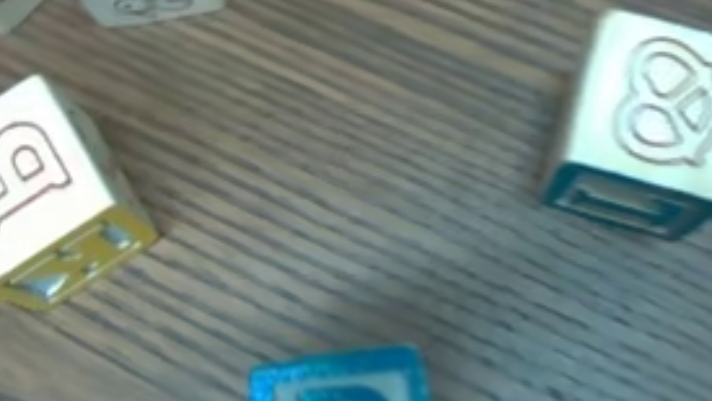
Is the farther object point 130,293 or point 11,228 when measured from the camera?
point 130,293

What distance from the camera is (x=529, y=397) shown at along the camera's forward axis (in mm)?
164

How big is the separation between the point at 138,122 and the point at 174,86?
1.1 cm

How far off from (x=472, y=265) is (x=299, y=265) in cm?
3.6

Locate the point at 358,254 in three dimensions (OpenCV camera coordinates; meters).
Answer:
(0.000, 0.011, 0.174)

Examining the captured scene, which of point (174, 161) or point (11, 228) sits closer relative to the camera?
point (11, 228)

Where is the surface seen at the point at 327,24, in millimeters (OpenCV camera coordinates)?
(-6, -39, 188)

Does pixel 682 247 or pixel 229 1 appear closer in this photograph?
pixel 682 247

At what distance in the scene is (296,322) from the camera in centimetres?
17.1

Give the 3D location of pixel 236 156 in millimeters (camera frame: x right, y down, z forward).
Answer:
(-26, -9, 181)

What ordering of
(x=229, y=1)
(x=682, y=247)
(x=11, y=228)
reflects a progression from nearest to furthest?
(x=11, y=228)
(x=682, y=247)
(x=229, y=1)

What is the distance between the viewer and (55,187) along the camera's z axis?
0.15 metres

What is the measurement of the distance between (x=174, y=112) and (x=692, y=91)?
4.12 inches

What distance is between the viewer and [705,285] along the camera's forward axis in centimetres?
16.8

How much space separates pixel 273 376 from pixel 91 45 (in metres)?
0.10

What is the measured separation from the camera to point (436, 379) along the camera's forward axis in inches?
6.55

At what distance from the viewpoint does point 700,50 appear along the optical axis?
0.15 meters

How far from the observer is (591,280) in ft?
0.56

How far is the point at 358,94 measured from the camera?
0.602ft

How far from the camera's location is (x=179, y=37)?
0.621 ft

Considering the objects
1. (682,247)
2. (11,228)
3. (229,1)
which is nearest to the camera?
(11,228)

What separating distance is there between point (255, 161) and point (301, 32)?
0.03m
